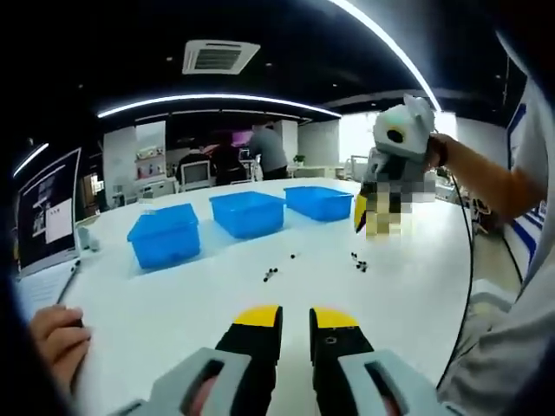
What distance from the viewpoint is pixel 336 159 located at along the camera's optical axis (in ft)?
15.214

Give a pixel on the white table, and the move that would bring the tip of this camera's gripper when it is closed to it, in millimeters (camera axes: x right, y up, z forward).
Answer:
(173,303), offset (-122, -35, 30)

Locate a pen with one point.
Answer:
(68,282)

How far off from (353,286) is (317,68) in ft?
11.280

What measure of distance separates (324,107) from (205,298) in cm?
516.2

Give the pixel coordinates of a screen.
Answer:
(48, 211)

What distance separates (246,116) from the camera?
4.464 meters

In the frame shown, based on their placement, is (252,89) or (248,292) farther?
(252,89)

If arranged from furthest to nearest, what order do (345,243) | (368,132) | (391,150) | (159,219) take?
(368,132)
(159,219)
(345,243)
(391,150)

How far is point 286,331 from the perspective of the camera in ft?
0.444

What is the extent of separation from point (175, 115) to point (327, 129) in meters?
4.219

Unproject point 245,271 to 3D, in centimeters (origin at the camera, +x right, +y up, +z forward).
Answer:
(-5.6, -6.0, 22.2)

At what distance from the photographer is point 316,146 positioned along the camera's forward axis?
490.8 cm

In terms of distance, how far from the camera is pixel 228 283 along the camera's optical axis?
19.7 centimetres

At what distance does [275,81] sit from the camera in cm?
272.5

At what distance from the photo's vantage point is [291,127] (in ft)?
16.313

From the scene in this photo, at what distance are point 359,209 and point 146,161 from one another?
13.520ft

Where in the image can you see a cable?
(465, 218)

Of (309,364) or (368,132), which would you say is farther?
(368,132)

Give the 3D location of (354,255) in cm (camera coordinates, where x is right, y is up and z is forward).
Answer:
(9.5, -4.5, 25.5)

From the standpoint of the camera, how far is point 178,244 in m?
0.236
